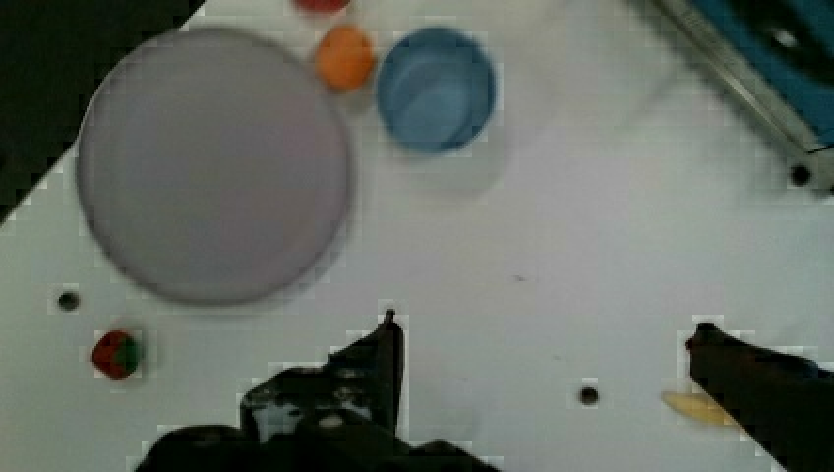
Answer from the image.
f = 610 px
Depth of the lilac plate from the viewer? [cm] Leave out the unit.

53.3

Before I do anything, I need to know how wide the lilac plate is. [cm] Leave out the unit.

23.7

